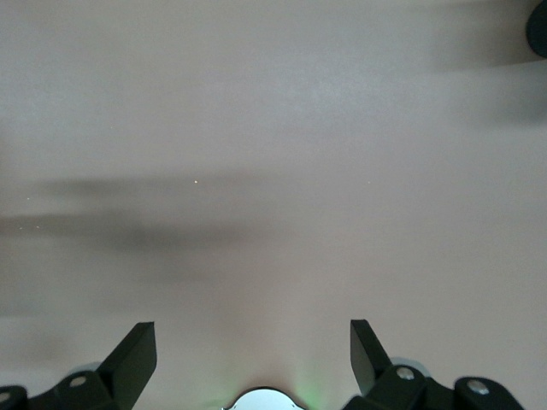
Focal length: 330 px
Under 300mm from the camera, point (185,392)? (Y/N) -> N.
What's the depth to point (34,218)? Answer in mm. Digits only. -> 618
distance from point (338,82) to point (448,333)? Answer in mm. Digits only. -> 548
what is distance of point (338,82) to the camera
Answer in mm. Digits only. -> 561
